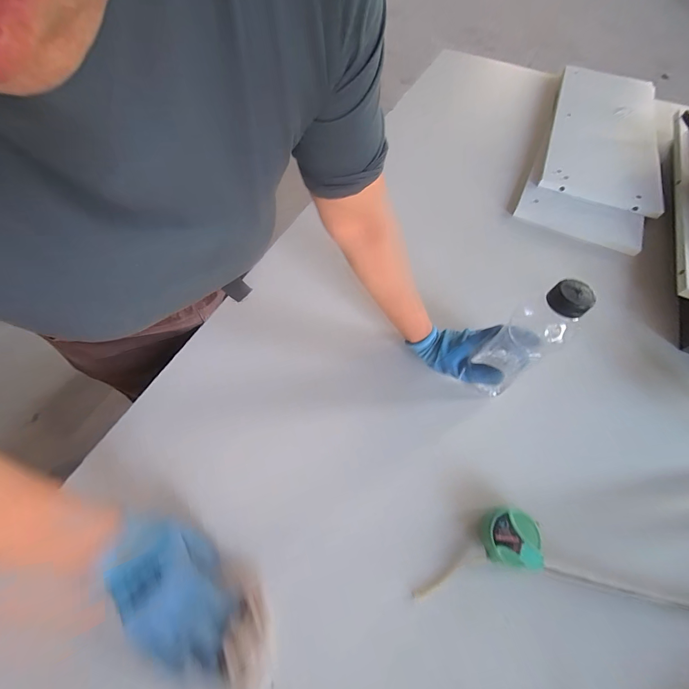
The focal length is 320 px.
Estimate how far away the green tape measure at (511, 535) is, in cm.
39.1
